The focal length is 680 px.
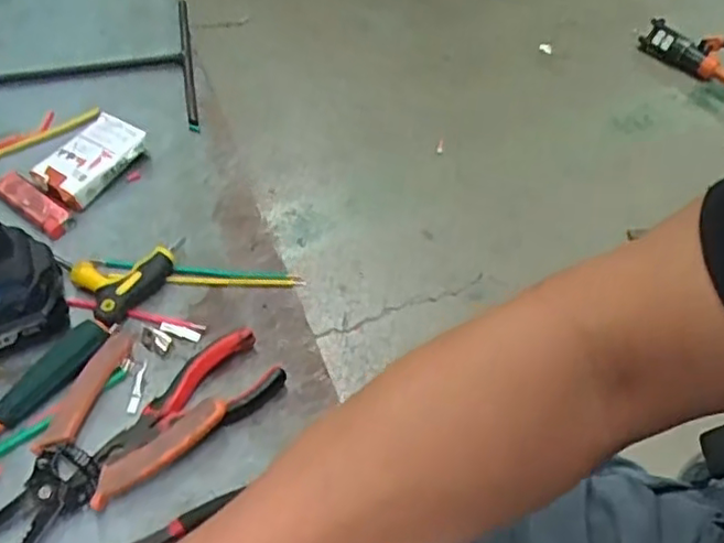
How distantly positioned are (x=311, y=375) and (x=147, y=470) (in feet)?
0.402

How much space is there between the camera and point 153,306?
0.509 meters

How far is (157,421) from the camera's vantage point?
439 mm

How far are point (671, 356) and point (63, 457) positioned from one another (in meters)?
0.357

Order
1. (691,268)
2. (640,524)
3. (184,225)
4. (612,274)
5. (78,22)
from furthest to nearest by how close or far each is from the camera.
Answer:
1. (78,22)
2. (184,225)
3. (640,524)
4. (612,274)
5. (691,268)

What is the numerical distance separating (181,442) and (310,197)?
1051mm

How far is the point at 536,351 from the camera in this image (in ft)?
0.941

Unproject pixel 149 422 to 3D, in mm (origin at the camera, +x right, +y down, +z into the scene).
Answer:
(-137, 97, 439)

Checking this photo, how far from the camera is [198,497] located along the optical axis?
1.379ft

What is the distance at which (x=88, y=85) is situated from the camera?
0.648m

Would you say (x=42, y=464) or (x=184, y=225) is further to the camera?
(x=184, y=225)

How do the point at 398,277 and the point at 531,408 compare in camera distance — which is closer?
the point at 531,408

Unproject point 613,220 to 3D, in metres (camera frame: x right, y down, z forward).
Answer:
(0.542, -0.109, 1.452)

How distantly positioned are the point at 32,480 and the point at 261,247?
0.226 m

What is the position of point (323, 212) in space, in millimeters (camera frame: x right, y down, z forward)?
(-81, -125, 1424)

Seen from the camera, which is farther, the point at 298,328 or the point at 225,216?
the point at 225,216

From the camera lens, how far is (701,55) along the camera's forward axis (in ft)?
5.608

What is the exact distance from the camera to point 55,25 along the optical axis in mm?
731

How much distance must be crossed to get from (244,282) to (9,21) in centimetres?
44.3

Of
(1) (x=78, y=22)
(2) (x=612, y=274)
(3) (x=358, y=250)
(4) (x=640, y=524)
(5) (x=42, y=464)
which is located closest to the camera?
(2) (x=612, y=274)

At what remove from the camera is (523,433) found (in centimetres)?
28.1

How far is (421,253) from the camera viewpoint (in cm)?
129.2

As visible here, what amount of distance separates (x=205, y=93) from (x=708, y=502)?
1.796 ft
